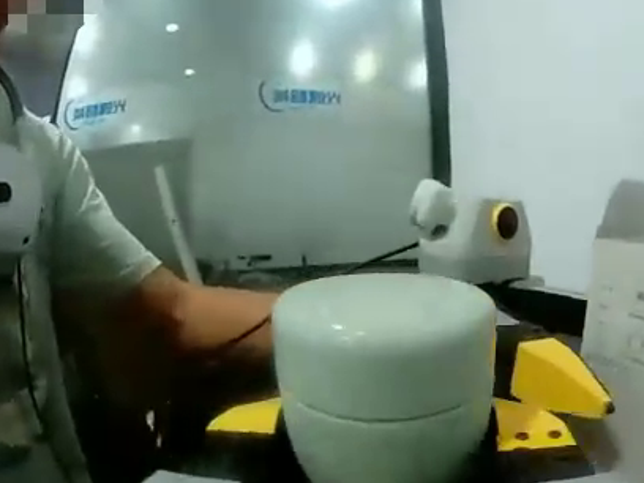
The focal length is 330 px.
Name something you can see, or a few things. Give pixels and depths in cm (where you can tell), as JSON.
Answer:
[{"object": "light shirt", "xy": [32, 281]}, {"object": "pale cup", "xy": [384, 408], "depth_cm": 6.1}, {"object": "glass partition", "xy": [269, 108]}]

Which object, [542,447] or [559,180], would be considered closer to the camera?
[542,447]

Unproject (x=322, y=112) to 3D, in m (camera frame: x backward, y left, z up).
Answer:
(-0.902, 0.009, 0.364)

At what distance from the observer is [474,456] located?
0.068m

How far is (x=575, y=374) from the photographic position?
9.1 centimetres

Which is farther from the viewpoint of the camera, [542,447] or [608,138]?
[608,138]

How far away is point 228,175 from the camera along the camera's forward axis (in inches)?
34.62

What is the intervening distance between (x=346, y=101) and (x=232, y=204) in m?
0.431

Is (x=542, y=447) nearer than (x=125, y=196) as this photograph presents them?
Yes

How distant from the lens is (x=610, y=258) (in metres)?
0.094

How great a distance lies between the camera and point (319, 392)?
0.218 ft

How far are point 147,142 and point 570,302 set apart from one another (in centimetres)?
98.3

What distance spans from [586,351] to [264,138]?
35.01 inches

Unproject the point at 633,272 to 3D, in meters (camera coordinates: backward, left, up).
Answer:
(-0.081, -0.111, -0.011)

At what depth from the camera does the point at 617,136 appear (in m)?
0.386

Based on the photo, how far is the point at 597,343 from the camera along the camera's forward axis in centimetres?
9.9

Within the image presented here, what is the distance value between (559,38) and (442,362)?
0.761 meters

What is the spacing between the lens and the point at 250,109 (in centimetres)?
86.6
